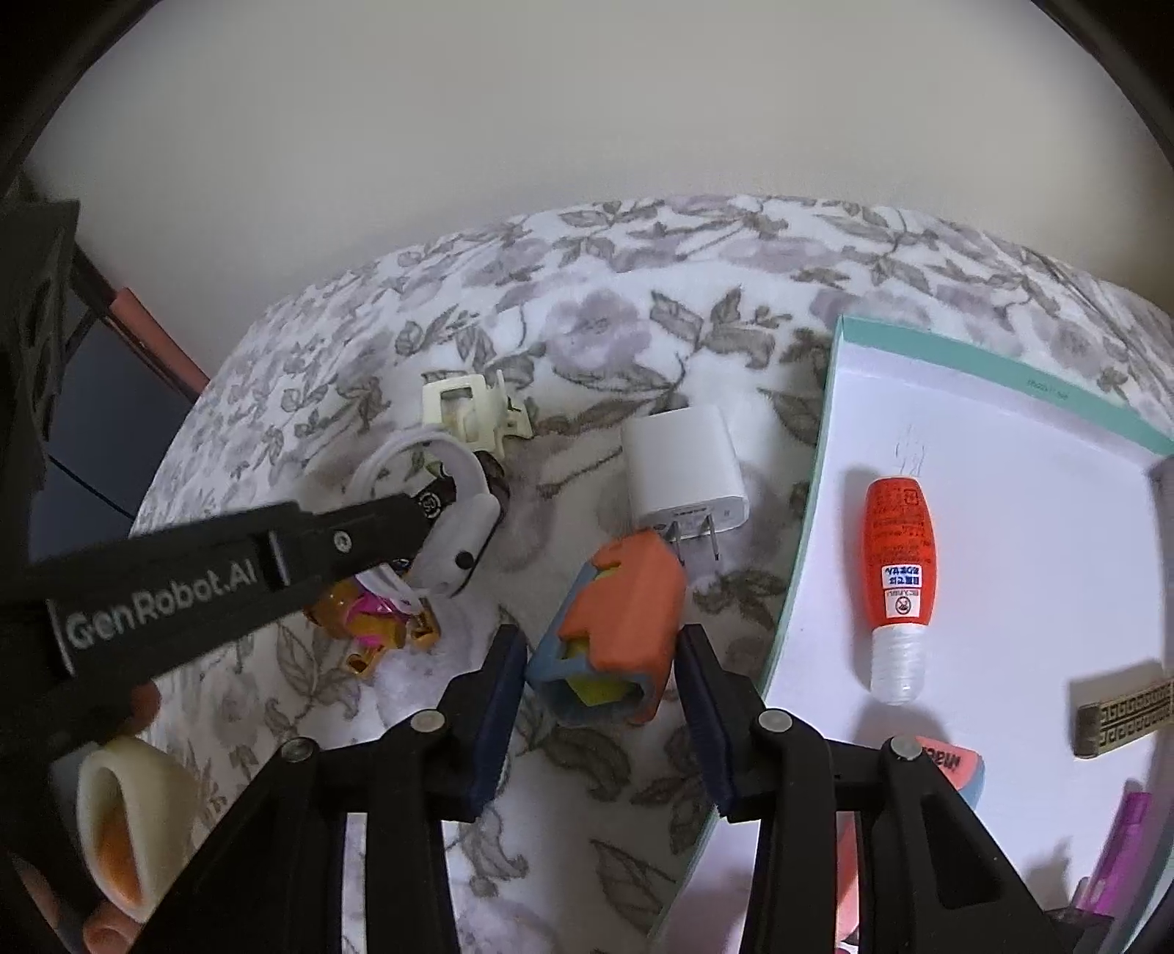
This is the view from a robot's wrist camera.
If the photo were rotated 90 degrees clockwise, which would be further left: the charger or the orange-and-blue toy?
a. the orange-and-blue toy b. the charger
a.
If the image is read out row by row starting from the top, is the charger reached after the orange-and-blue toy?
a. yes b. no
b.
